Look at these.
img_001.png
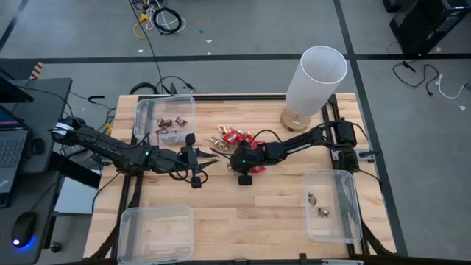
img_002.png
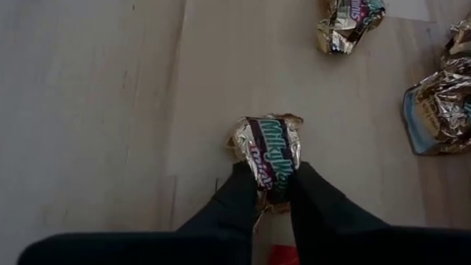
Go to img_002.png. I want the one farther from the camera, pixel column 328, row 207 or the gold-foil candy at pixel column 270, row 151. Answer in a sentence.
Between pixel column 328, row 207 and the gold-foil candy at pixel column 270, row 151, the greater distance from the camera belongs to the gold-foil candy at pixel column 270, row 151.
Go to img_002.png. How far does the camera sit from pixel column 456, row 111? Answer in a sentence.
The distance from the camera to pixel column 456, row 111 comes out to 11.1 centimeters.
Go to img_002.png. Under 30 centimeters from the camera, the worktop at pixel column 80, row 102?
yep
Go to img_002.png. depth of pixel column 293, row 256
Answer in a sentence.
The scene depth at pixel column 293, row 256 is 10.1 centimeters.
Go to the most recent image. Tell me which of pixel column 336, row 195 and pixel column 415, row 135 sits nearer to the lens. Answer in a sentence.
Of pixel column 336, row 195 and pixel column 415, row 135, the shallower in depth is pixel column 336, row 195.
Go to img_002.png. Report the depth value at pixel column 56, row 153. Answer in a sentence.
Pixel column 56, row 153 lies at roughly 10.6 centimeters from the camera.
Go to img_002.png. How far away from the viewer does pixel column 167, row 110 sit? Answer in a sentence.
In camera coordinates, pixel column 167, row 110 has a depth of 11.6 centimeters.
